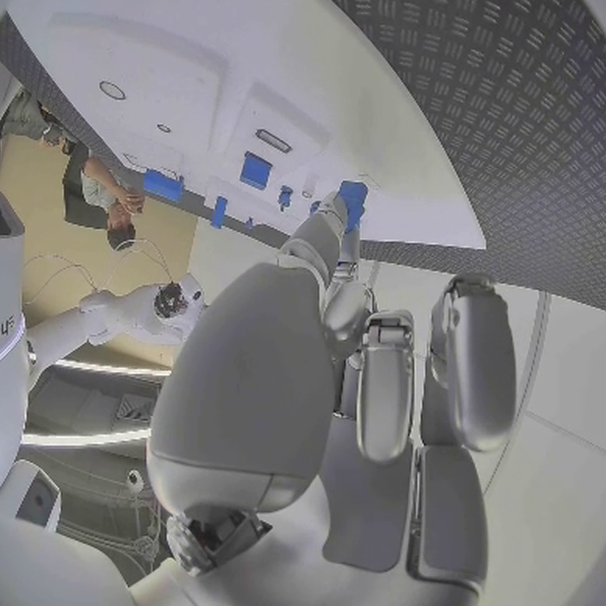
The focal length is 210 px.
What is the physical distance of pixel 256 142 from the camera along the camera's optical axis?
0.415ft

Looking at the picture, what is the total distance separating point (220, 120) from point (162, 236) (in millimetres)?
2082

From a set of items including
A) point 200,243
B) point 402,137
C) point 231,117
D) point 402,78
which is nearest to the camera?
point 402,78

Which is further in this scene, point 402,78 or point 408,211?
point 408,211

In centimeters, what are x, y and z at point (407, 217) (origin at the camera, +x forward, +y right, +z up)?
(17.5, 9.7, 6.3)

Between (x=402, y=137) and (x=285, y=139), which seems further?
(x=285, y=139)

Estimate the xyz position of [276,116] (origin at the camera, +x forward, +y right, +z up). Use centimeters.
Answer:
(9.6, -1.4, 8.1)

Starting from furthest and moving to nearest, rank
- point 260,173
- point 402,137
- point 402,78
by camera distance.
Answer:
point 260,173, point 402,137, point 402,78

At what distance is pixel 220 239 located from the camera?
1.469 m

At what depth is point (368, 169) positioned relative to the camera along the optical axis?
0.424ft

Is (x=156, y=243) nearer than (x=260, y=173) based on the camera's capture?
No

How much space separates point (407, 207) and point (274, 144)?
11.5 cm

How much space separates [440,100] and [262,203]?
0.777 ft

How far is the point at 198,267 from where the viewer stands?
1530 millimetres

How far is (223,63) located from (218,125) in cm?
5.8

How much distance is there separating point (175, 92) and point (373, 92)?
111mm

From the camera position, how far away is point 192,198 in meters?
0.410

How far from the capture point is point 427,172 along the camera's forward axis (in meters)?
0.108

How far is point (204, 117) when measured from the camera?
110mm

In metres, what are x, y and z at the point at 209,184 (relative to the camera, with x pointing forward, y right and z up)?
(0.245, -0.124, 0.124)

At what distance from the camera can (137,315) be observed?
39.4 cm

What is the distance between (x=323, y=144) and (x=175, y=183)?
10.03 inches

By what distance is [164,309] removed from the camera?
0.385m
